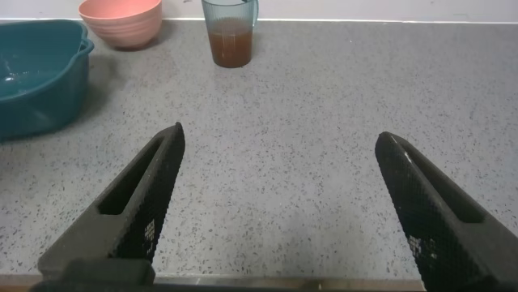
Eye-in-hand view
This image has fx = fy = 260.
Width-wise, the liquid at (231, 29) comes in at 2.7 inches.
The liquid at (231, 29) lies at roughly 16.3 inches from the camera.
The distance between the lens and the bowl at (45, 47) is 16.7 inches.
